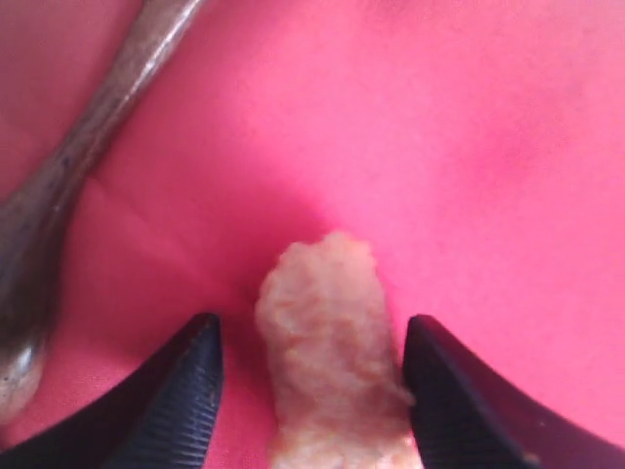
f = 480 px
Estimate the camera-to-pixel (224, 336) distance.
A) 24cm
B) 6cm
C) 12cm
C)
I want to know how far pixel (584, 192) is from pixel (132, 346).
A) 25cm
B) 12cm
B)
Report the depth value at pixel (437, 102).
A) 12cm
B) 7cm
A)
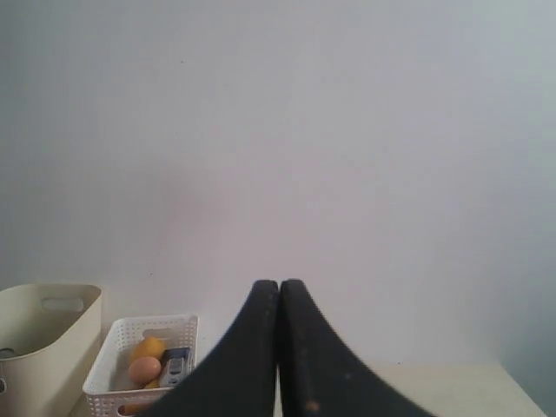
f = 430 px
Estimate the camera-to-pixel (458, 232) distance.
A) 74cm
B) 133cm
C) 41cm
A)
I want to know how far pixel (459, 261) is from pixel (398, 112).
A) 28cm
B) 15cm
A)
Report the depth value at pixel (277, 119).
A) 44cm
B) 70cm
B)
